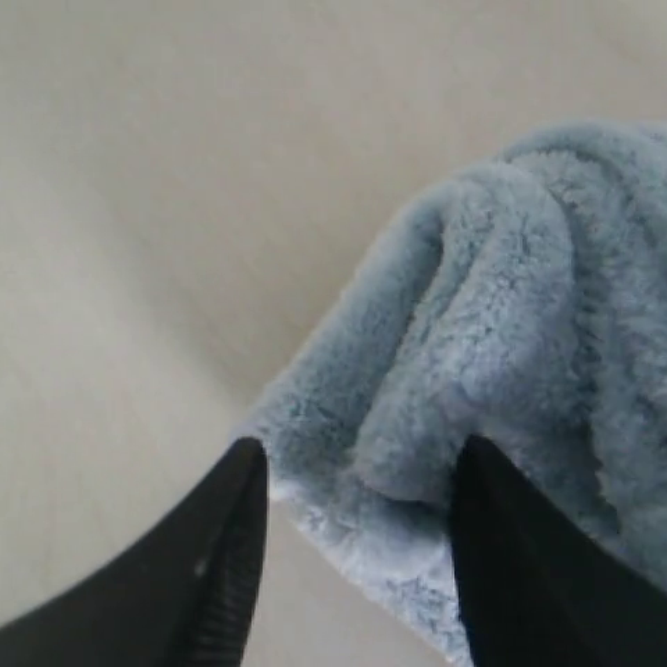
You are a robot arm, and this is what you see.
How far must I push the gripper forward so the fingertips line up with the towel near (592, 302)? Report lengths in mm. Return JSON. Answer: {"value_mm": 16}
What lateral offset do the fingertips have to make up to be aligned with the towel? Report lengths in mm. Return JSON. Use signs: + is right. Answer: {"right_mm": 41}
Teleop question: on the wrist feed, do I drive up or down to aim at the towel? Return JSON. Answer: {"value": "up"}
